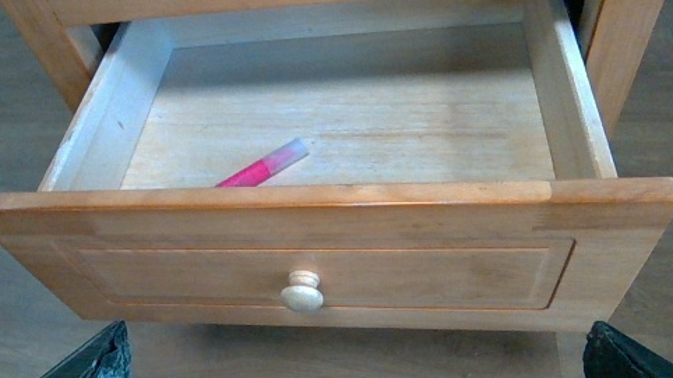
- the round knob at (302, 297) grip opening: 21 mm
